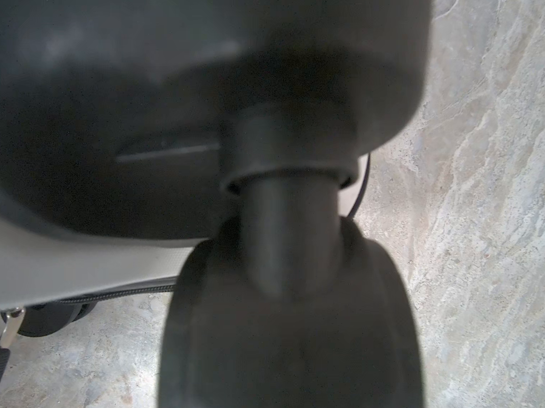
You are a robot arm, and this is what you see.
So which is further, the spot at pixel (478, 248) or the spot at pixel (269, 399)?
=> spot at pixel (478, 248)
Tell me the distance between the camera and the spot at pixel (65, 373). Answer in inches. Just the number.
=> 9.7
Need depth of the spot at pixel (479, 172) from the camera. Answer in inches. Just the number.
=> 10.3
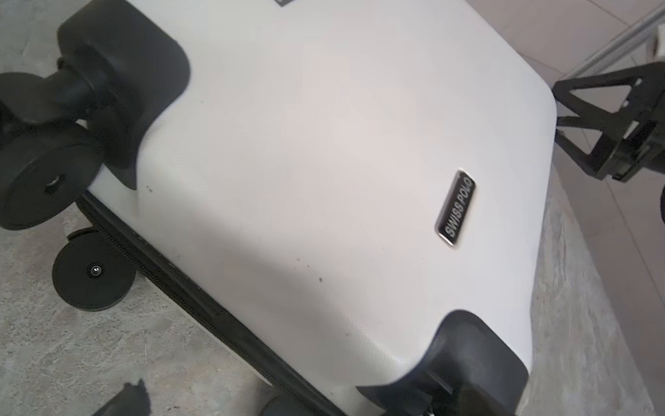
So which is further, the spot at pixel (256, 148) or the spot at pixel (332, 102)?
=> spot at pixel (332, 102)
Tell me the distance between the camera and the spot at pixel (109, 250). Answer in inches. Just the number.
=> 10.8
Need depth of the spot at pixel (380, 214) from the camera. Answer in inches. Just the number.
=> 6.8
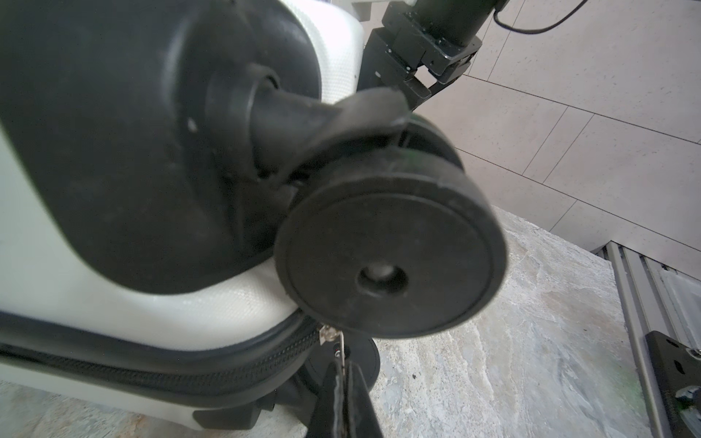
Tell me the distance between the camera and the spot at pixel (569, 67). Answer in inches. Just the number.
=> 16.3
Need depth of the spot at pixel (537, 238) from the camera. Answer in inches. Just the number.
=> 16.2
